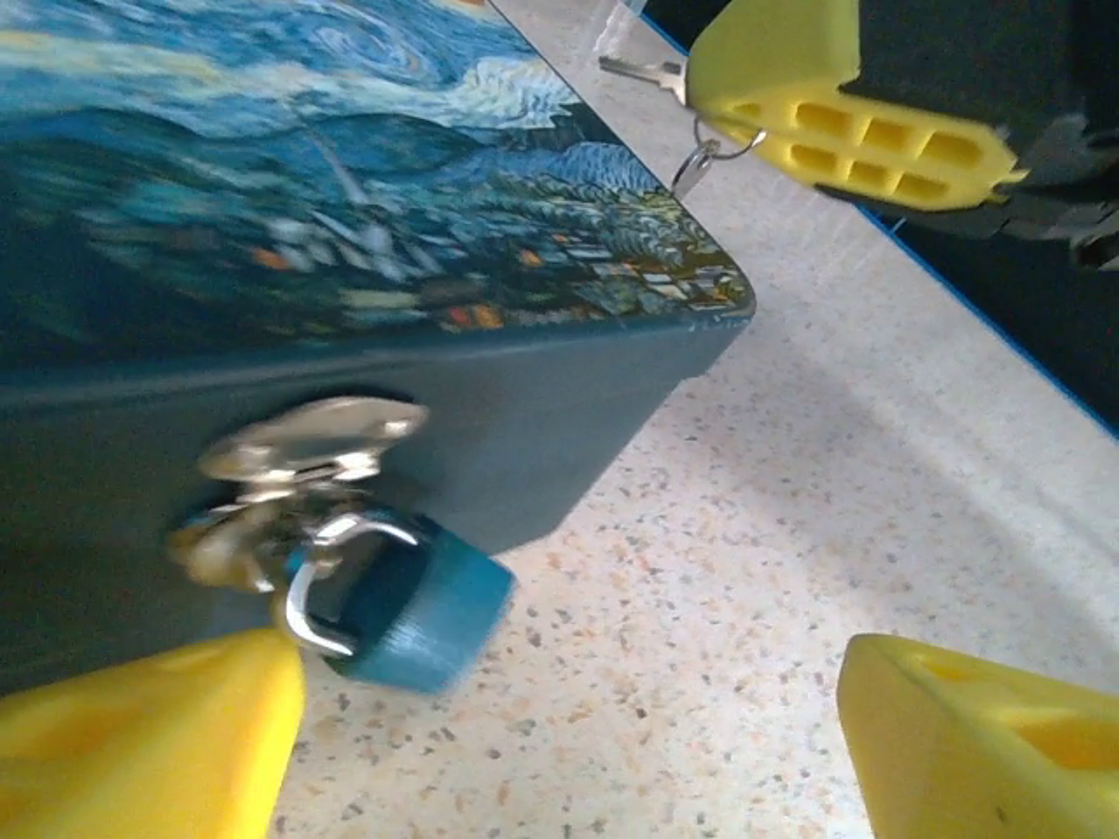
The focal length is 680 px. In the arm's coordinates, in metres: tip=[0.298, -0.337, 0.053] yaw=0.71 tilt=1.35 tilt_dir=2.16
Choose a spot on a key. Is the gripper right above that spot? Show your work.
Key: pixel (667, 74)
Where the gripper would land: (454, 771)
Gap right in the image ≈ -0.003 m
Gap up in the image ≈ 0.115 m
Image right, in the arm's axes = (cos(yaw), sin(yaw)) = (cos(0.71), sin(0.71)) = (0.758, 0.652)
Image up, in the arm's axes = (-sin(yaw), cos(yaw)) = (-0.652, 0.758)
Move = gap right × image right + gap up × image up = -0.003 × (0.758, 0.652) + 0.115 × (-0.652, 0.758) = (-0.077, 0.085) m
New position = tip + move = (0.298, -0.337) + (-0.077, 0.085) = (0.221, -0.252) m
Distance to move = √((-0.077)² + 0.085²) = 0.115 m
Lined up (within 0.02 m)? 0.115 ≥ 0.02, so no
